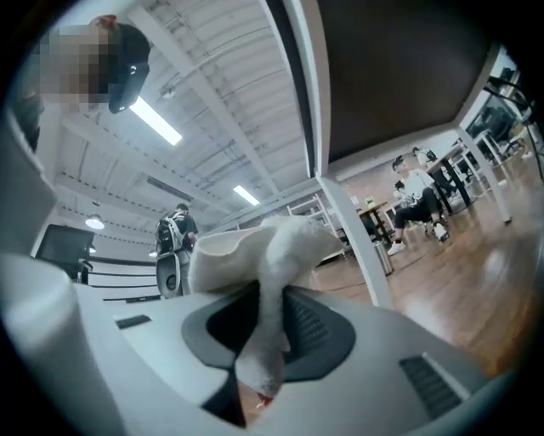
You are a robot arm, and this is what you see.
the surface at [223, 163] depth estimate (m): 2.93
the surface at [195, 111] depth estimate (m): 1.63
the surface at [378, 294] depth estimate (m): 0.28
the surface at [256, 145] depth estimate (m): 2.76
